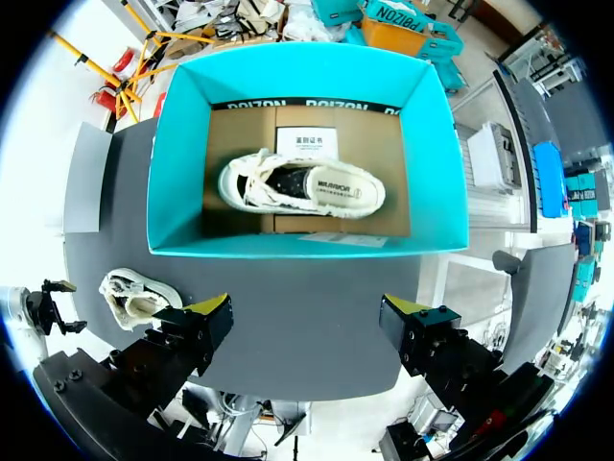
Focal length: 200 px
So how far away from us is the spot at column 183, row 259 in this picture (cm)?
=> 34.7 cm
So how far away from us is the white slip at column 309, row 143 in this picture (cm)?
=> 34.6 cm
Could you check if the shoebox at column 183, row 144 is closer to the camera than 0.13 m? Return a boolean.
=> False
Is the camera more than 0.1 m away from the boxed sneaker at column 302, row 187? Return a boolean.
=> True
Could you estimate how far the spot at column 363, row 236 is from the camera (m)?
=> 0.320 m
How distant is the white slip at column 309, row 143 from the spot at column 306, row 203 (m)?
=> 0.163 m
